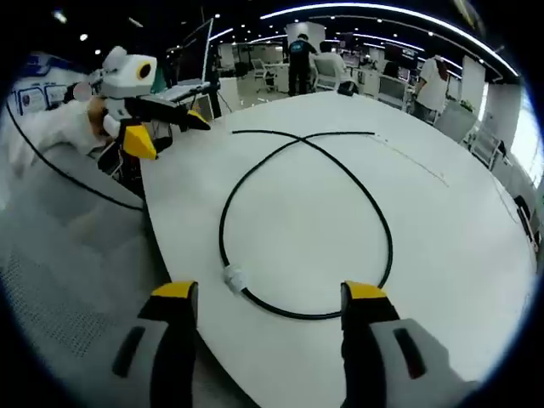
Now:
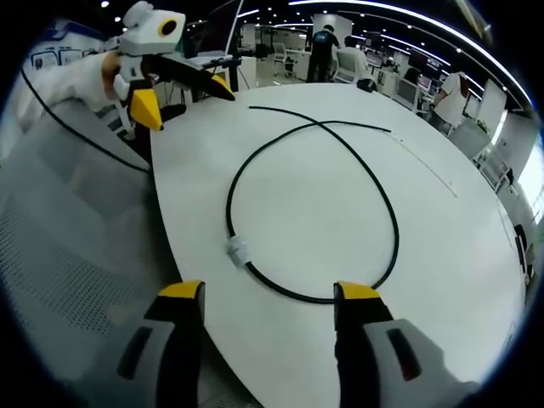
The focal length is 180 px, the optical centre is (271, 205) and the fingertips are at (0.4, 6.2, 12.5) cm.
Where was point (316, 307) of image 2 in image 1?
[316, 322]
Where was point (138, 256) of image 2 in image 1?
[139, 288]
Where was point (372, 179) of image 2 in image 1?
[359, 187]
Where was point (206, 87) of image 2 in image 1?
[185, 122]
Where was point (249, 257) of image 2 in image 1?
[244, 284]
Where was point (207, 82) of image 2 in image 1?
[185, 117]
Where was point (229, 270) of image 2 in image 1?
[226, 297]
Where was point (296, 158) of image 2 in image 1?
[282, 178]
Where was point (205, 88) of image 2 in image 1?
[183, 123]
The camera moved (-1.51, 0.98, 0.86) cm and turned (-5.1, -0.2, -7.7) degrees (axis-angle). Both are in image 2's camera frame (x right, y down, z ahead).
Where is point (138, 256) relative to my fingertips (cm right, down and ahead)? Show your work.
Match in image 1: (139, 288)
Lens distortion: too large to triangulate
Depth by eye ~ 17.5 cm
Right of the camera ~ -17.0 cm
Down from the camera ~ 6.5 cm
Offset = (right, down, depth) - fingertips = (-17.0, 6.5, 17.5) - (0.4, 6.2, 12.5) = (-17.4, 0.3, 5.0) cm
Between the fingers? no
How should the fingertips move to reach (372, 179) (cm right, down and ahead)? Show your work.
Match in image 1: (359, 187)
Lens distortion: too large to triangulate
Depth by eye ~ 28.3 cm
Right of the camera ~ 18.1 cm
Down from the camera ~ -4.5 cm
Offset = (right, down, depth) - fingertips = (18.1, -4.5, 28.3) - (0.4, 6.2, 12.5) = (17.7, -10.7, 15.8) cm
Between the fingers? no
